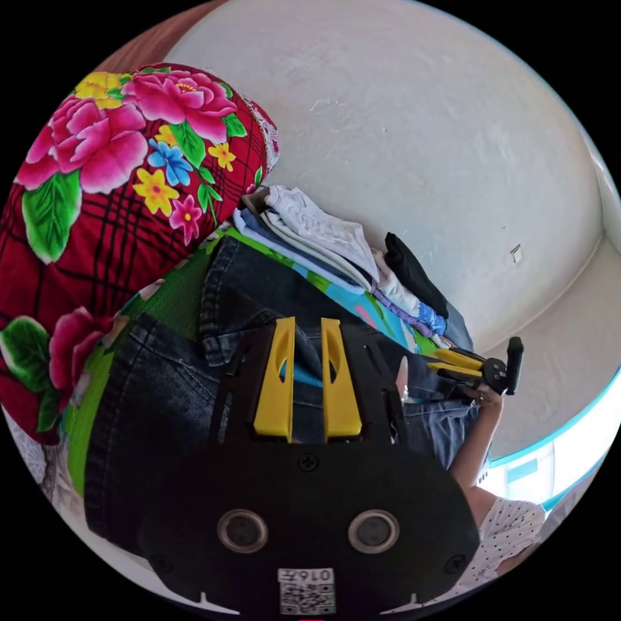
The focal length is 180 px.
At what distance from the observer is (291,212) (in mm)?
408

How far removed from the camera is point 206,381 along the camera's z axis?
0.591ft

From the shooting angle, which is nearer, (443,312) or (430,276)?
(443,312)

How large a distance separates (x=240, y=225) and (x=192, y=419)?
39.7 centimetres

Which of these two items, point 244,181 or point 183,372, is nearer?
point 183,372

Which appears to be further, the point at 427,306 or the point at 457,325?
the point at 457,325

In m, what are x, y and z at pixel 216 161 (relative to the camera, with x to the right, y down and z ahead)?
(-0.185, -0.294, 0.267)

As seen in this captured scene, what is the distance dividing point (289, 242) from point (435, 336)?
2.434ft

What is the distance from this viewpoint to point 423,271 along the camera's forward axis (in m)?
0.732

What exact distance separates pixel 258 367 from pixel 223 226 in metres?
0.411

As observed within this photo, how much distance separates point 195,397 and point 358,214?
0.852 m

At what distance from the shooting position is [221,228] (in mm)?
371

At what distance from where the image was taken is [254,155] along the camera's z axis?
364 mm

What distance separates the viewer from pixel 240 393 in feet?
0.231

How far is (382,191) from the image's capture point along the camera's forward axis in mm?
658

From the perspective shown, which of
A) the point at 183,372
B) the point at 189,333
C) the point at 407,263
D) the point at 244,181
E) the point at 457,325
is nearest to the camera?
the point at 183,372

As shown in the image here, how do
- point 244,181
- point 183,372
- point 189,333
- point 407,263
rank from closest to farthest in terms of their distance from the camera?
point 183,372, point 189,333, point 244,181, point 407,263

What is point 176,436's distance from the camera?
125 millimetres

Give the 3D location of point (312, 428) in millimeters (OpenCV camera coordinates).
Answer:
(2, 165, 227)

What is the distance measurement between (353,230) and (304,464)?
68.1 cm

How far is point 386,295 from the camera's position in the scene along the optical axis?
58.3cm

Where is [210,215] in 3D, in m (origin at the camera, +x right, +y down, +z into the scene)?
(-0.176, -0.169, 0.276)

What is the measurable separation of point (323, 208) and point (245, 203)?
469 mm
